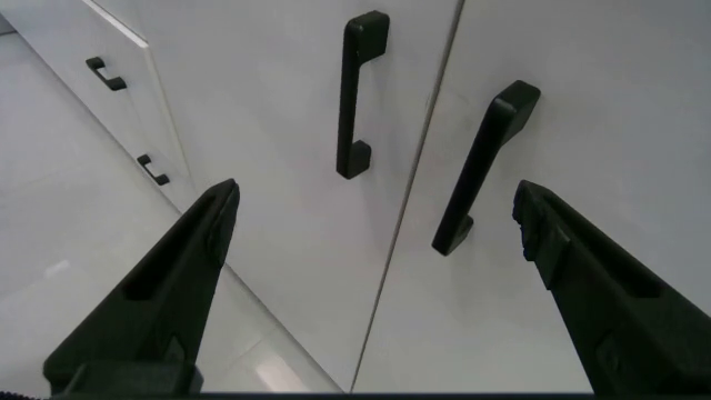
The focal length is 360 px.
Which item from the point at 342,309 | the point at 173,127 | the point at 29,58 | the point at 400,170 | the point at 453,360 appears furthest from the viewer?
the point at 29,58

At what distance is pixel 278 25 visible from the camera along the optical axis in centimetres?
22.5

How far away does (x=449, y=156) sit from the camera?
17.5cm

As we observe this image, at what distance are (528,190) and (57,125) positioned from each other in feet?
4.551

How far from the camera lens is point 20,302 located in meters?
0.762

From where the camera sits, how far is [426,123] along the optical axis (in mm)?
178

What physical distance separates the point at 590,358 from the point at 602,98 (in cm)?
8.1

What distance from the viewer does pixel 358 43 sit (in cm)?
16.5

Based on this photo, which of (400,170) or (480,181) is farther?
(400,170)

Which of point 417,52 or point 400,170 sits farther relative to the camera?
point 400,170

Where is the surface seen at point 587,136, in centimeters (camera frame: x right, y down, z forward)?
(8.1, -2.3, 12.4)

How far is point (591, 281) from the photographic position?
82 millimetres

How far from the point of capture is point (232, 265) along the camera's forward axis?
2.240 feet

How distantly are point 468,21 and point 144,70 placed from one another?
462 mm

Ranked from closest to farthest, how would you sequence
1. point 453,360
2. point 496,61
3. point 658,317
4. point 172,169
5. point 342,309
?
point 658,317, point 496,61, point 453,360, point 342,309, point 172,169

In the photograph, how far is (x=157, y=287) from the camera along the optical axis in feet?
0.274

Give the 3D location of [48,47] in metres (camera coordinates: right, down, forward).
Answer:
(-0.811, -0.413, 0.966)

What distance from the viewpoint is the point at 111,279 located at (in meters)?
0.801

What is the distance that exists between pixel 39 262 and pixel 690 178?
3.563ft

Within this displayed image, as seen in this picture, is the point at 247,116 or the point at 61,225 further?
the point at 61,225

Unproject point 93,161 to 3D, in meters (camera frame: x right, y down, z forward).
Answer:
(-0.722, -0.111, 1.011)

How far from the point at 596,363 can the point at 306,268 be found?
33.2 cm

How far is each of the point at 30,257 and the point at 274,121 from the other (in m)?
0.883
